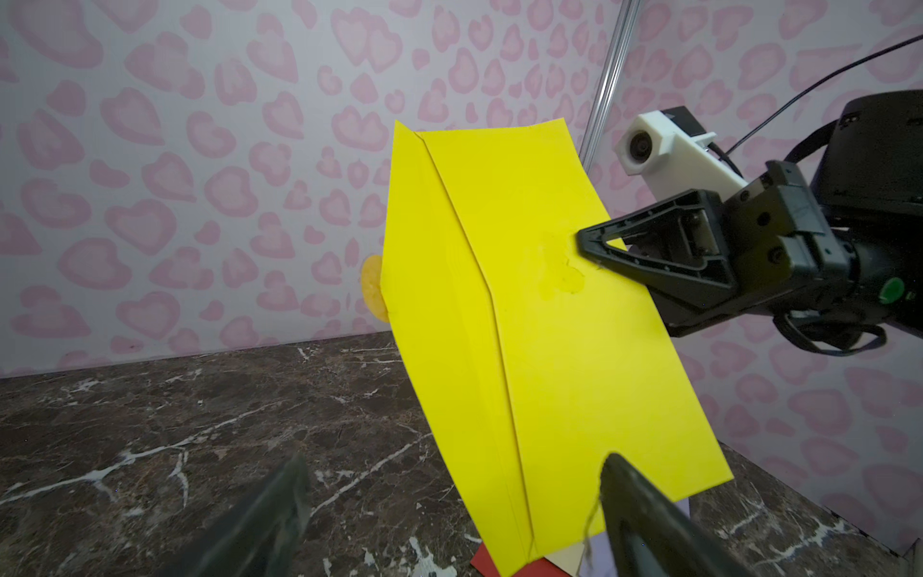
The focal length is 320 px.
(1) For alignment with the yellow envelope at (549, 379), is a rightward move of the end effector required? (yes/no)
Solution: Yes
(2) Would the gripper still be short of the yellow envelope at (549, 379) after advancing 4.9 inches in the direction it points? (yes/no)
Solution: No
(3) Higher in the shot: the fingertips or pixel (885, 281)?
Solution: Pixel (885, 281)
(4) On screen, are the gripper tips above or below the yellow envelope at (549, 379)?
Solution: Below
